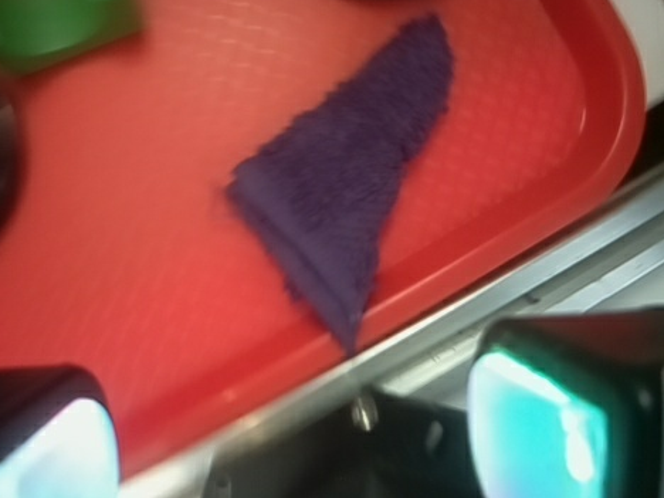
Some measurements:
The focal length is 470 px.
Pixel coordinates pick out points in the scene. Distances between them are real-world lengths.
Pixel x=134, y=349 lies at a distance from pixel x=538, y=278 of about 16 centimetres.
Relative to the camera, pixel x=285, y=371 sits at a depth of 18 centimetres.
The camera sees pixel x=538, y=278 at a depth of 19 centimetres.
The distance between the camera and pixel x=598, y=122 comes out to 20 centimetres.
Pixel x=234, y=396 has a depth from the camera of 18 centimetres.
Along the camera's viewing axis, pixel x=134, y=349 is 18 centimetres out.
